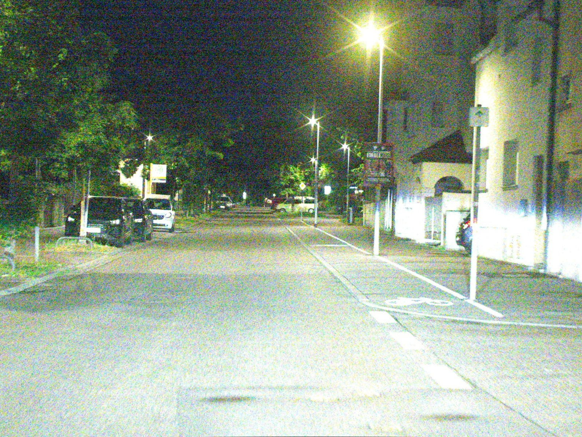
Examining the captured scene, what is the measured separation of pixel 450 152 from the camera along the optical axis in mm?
44501

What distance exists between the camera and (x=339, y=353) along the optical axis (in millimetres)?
12657

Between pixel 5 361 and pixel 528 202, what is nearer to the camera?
pixel 5 361

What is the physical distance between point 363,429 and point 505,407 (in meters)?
1.50

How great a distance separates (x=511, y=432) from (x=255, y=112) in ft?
200

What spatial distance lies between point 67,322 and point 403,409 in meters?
6.95

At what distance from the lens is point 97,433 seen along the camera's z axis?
8.29m

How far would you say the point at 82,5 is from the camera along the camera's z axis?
80.1 ft

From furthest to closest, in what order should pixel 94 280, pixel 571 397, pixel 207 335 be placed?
pixel 94 280, pixel 207 335, pixel 571 397

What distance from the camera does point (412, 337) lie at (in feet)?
46.3

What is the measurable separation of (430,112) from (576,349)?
114 feet

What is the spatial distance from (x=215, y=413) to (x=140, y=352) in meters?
3.55

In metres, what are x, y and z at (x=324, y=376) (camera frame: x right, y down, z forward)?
(0.29, 1.37, 10.94)

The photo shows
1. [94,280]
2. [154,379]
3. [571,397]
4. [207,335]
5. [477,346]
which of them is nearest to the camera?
[571,397]

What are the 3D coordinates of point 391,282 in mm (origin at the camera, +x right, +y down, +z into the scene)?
(1806, 1138, 22484)

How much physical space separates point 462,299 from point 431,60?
29367 mm

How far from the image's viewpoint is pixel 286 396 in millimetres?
9801

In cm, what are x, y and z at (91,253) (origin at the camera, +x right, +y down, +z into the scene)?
(-506, 88, 3159)

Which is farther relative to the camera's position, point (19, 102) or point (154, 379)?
point (19, 102)

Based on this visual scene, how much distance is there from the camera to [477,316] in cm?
1630

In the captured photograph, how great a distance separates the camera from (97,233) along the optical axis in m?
35.3

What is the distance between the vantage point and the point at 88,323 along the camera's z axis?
15058 millimetres

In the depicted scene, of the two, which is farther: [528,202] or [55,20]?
[528,202]
